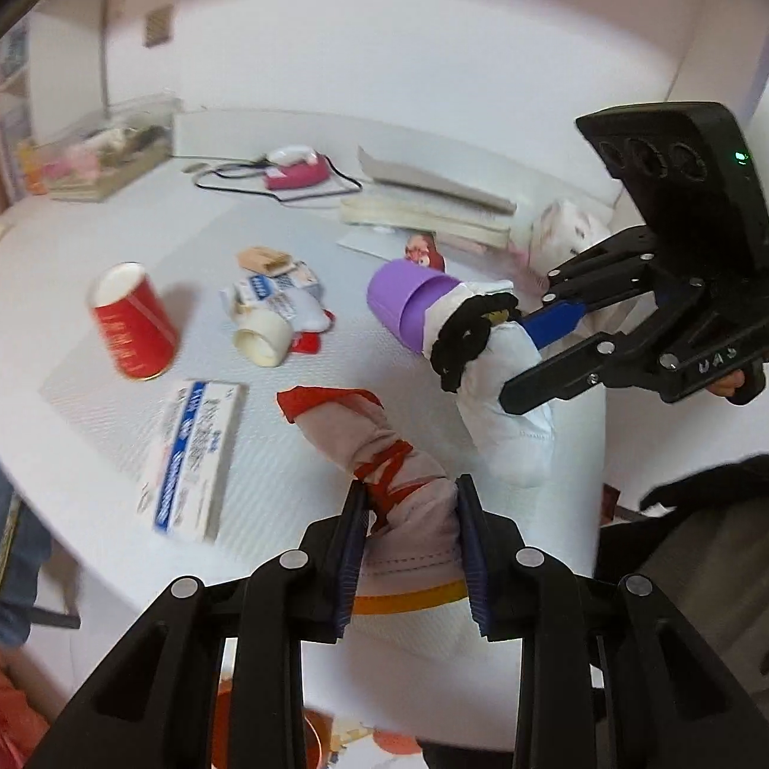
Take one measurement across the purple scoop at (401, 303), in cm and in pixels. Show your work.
Physical size ≈ 5.6 cm
Endpoints: (388, 329), (422, 267)
Apparent size = sqrt((422 - 388)^2 + (329 - 267)^2) = 71 px
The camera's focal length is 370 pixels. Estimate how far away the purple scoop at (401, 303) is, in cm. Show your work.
Depth = focal length * physical size / apparent size = 370 * 5.6 / 71 = 29.2 cm
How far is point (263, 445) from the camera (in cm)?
24.0
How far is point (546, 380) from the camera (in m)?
0.137
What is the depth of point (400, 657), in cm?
18.4
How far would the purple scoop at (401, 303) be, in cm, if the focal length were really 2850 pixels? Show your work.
Depth = focal length * physical size / apparent size = 2850 * 5.6 / 71 = 224.8 cm
